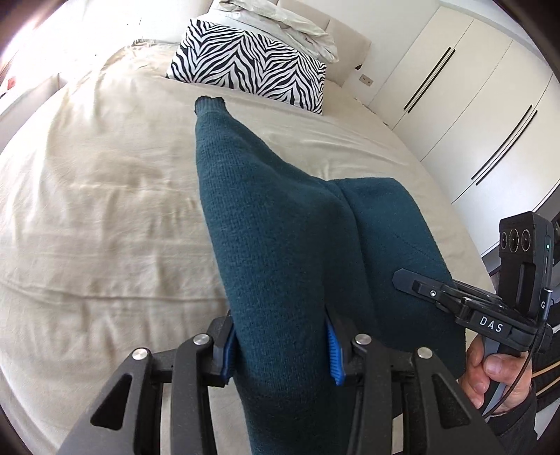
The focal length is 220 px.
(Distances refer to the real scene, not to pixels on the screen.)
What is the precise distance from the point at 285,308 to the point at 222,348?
3.0cm

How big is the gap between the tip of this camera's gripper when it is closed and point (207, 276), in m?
0.108

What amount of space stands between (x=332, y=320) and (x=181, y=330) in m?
0.146

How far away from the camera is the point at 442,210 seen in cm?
68.3

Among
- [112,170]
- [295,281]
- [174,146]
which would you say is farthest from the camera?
[174,146]

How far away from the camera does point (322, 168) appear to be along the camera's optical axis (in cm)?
43.4

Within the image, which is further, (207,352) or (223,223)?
(223,223)

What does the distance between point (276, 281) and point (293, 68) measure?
811mm

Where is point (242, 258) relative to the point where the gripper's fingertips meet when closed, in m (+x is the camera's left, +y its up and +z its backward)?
(0.015, 0.028, 0.043)

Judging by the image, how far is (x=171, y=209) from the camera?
0.772ft

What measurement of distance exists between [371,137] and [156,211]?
84.6 cm

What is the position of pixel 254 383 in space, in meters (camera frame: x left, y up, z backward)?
(0.010, -0.058, -0.073)

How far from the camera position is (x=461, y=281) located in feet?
1.470

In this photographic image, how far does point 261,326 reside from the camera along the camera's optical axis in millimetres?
79

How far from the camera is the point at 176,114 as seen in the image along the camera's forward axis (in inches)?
13.58

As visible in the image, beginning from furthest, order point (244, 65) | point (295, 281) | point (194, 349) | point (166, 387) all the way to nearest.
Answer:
point (244, 65) → point (166, 387) → point (295, 281) → point (194, 349)

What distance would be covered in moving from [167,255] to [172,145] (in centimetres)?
20.4

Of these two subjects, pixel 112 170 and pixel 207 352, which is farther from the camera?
pixel 112 170

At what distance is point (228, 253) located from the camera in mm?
90

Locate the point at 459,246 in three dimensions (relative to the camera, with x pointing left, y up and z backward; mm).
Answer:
(-635, -16, -563)

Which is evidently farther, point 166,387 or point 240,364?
point 166,387

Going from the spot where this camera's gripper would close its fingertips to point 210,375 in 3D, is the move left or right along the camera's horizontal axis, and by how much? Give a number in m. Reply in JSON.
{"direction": "left", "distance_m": 0.024}

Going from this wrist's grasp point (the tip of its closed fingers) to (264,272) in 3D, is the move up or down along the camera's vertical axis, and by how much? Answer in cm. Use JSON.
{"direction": "up", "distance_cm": 2.2}

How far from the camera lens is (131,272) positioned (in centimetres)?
17.5

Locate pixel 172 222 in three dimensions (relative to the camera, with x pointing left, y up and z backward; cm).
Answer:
(12.5, 2.3, -22.6)

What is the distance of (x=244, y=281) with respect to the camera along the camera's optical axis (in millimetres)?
85

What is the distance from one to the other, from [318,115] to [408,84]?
5.679 feet
